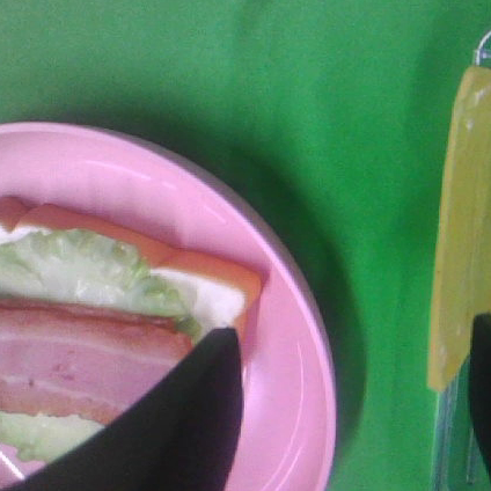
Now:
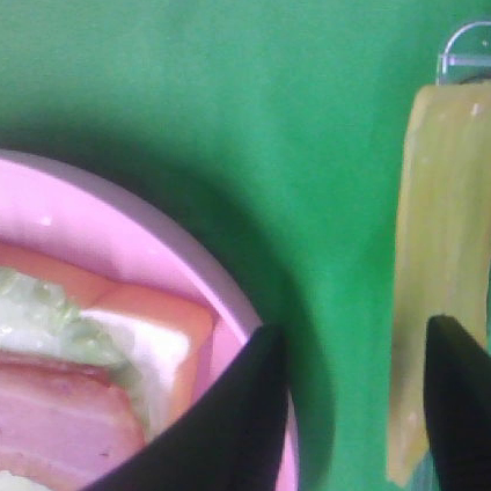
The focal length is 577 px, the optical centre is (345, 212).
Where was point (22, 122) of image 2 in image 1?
[103, 108]
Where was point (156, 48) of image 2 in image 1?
[225, 46]
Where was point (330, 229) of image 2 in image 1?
[367, 205]
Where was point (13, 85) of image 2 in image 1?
[97, 76]
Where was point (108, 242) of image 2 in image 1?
[174, 212]
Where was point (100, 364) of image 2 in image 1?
[168, 315]
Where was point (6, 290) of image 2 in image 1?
[87, 249]
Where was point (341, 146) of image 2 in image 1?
[379, 132]
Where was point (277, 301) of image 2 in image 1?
[318, 269]
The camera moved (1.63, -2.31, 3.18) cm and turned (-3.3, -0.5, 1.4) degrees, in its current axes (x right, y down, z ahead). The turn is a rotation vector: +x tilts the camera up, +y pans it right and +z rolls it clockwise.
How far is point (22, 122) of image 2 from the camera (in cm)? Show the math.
Match in image 1: (103, 108)
Lens distortion: small
Corrected for the turn = (103, 108) rotated by (3.3, 0.5, -1.4) degrees = (103, 80)
Parallax in x = 103 - 22 = 81 px
Pixels from centre = 103 - 345 = -242 px
Depth = (focal length * move right - pixels from centre * move ahead) / parallax = (577 * 1.63 - (-242) * 3.18) / 81 = (940.51 - (-769.56)) / 81 = 1710.07 / 81 = 21.1 cm
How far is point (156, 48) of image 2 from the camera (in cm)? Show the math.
Match in image 1: (225, 46)
Lens distortion: small
Corrected for the turn = (225, 46) rotated by (3.3, 0.5, -1.4) degrees = (224, 13)
Parallax in x = 224 - 156 = 68 px
Pixels from centre = 224 - 345 = -121 px
Depth = (focal length * move right - pixels from centre * move ahead) / parallax = (577 * 1.63 - (-121) * 3.18) / 68 = (940.51 - (-384.78)) / 68 = 1325.29 / 68 = 19.5 cm
